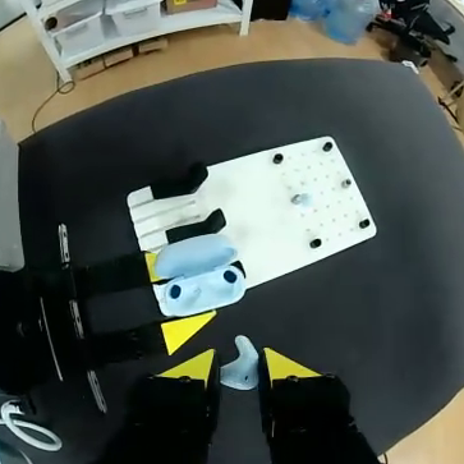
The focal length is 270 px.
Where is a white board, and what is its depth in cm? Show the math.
Pixel: (271, 230)
Endpoints: (233, 160), (271, 278)
Size in the image = √((271 - 233)² + (278 - 160)²) = 124 px
True size ≈ 15.7 cm
Distance from the camera = focal length × true size / size in the image = 270 × 15.7 / 124 = 34.2 cm
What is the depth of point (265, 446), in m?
0.29
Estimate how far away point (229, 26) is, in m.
1.30
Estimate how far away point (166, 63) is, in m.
1.20
